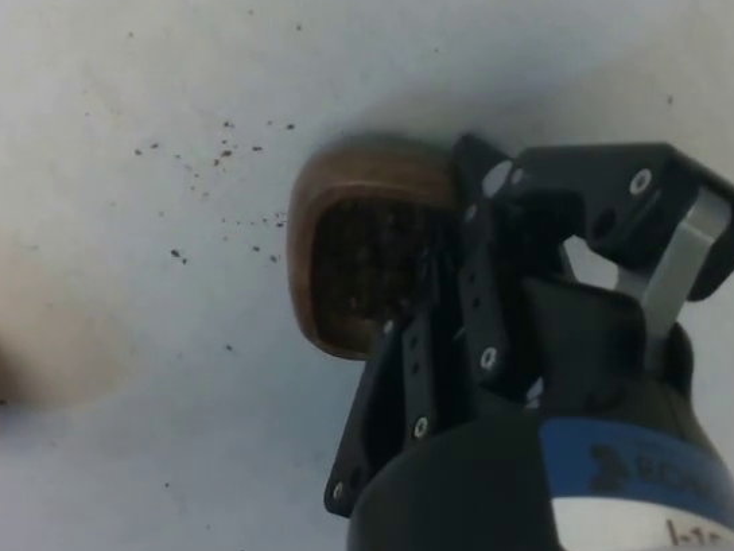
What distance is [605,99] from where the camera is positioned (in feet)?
0.833

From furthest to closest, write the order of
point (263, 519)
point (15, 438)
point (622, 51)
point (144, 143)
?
point (263, 519), point (15, 438), point (144, 143), point (622, 51)

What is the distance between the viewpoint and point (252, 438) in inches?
15.76

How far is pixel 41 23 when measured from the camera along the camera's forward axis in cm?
24.7

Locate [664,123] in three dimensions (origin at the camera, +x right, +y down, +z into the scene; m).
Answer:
(0.093, -0.047, 0.259)

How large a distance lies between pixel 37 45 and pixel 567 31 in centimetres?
15.8

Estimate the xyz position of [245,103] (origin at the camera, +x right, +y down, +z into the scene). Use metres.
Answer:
(-0.038, -0.055, 0.262)

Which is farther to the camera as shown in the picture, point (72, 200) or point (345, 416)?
point (345, 416)

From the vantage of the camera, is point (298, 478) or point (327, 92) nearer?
point (327, 92)

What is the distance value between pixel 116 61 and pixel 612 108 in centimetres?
15.3

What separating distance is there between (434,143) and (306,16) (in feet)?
0.191

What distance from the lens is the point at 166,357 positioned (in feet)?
1.174

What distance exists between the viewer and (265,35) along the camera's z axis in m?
0.245

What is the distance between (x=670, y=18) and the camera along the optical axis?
0.768ft

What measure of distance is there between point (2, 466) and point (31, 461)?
0.019 metres

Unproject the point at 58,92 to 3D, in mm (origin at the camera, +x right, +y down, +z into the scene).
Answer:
(-98, -58, 263)

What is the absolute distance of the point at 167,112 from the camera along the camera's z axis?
26.7 cm

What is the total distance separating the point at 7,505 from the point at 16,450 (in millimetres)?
64

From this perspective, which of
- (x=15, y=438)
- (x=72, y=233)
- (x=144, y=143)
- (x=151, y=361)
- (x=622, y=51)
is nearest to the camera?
(x=622, y=51)

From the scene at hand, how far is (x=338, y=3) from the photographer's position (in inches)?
9.31

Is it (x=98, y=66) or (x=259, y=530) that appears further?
(x=259, y=530)

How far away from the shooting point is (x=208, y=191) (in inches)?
11.39

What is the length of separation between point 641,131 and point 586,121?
0.059 feet
